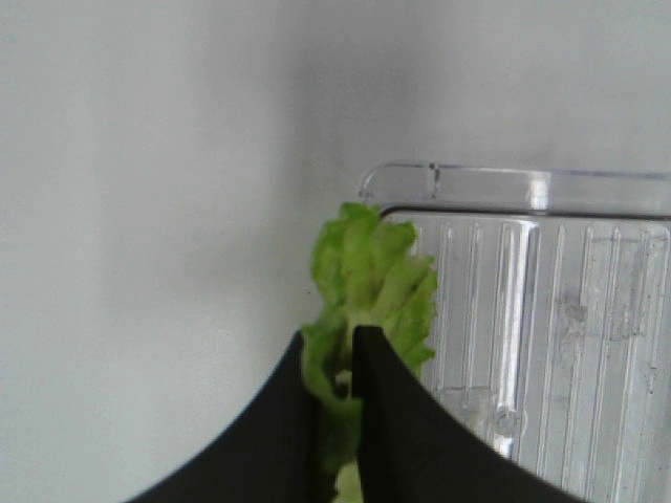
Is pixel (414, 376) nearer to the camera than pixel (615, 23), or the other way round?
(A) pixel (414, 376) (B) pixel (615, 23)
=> A
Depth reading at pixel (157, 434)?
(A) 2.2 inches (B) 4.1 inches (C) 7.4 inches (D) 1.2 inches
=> C
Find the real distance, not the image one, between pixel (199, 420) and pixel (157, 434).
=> 0.6 inches
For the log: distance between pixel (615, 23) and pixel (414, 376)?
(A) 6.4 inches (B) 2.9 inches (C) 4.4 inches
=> A
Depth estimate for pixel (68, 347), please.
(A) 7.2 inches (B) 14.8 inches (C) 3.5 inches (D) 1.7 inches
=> A
